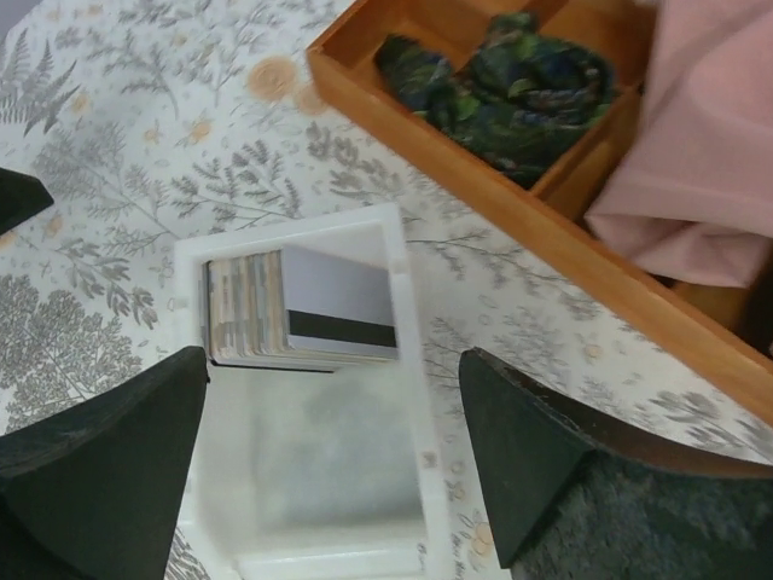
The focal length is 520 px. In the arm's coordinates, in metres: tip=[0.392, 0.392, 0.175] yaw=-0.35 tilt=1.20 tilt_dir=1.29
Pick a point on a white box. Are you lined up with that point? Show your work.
White box: pixel (313, 504)
Where the gripper would land, going straight down: (389, 415)
Error right in the image: about -0.046 m
Error up in the image: about -0.050 m
Image right, in the arm's axes = (cos(yaw), sin(yaw)) = (cos(-0.35), sin(-0.35)) = (0.939, -0.343)
Image up, in the arm's axes = (-sin(yaw), cos(yaw)) = (0.343, 0.939)
Move = error right * image right + error up * image up = -0.046 * (0.939, -0.343) + (-0.050) * (0.343, 0.939) = (-0.060, -0.031) m
Goal = tip + move = (0.392, 0.392) + (-0.060, -0.031) = (0.332, 0.361) m
Length of the move = sqrt((-0.060)^2 + (-0.031)^2) = 0.068 m
Lined up (within 0.02 m)? 0.068 >= 0.02, so no
